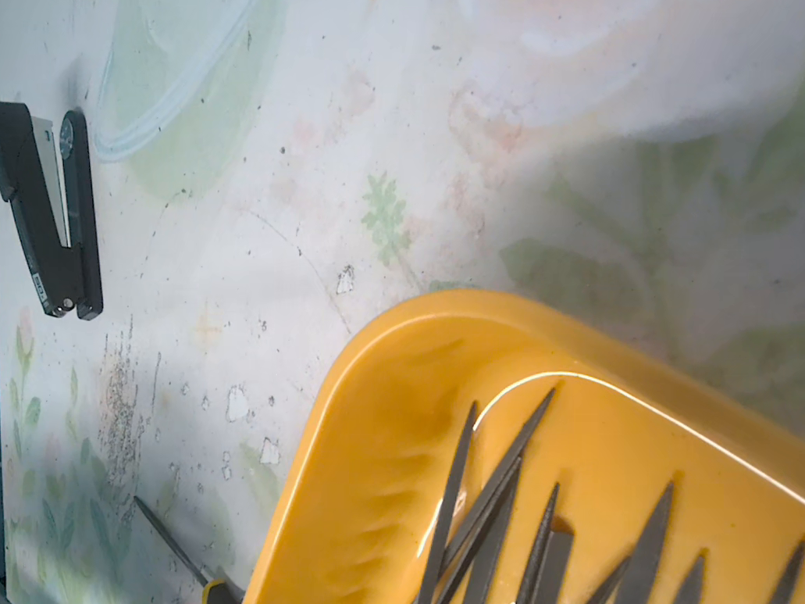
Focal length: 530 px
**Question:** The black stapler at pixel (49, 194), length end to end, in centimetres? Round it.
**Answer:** Approximately 14 cm

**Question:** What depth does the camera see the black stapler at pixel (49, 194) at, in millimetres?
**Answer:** Approximately 394 mm

